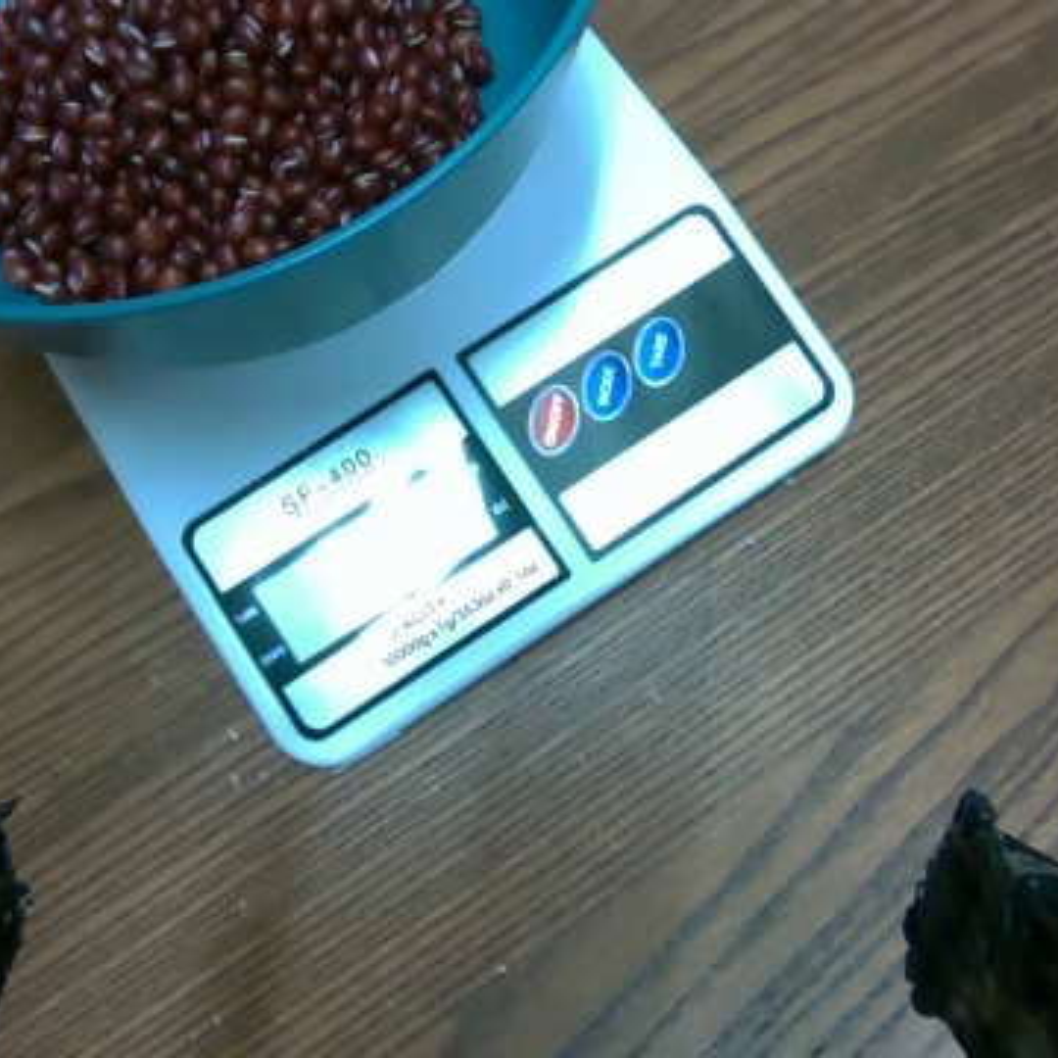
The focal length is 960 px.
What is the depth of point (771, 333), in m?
0.216
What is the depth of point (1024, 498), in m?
0.222
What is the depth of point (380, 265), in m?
0.150
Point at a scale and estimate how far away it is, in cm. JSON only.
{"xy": [407, 486], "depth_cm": 21.2}
